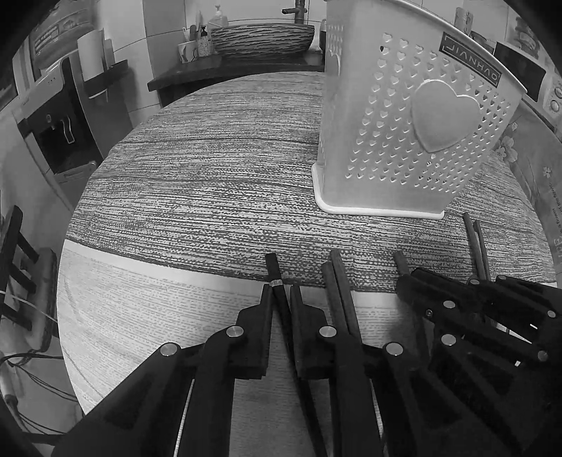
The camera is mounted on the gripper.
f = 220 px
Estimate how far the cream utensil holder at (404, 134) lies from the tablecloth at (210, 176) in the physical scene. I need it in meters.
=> Approximately 0.159 m.
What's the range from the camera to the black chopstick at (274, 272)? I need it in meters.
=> Approximately 0.131 m.
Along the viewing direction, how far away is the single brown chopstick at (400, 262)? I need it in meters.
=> Approximately 0.138 m.
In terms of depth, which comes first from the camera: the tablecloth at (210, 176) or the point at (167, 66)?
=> The tablecloth at (210, 176).
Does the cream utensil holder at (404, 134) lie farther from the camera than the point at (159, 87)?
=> No.
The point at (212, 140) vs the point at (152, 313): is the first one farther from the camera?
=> Yes.
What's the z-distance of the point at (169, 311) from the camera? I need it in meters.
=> Approximately 0.117 m.
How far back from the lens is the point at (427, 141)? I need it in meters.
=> Approximately 0.099 m.
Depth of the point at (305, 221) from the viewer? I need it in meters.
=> Approximately 0.157 m.
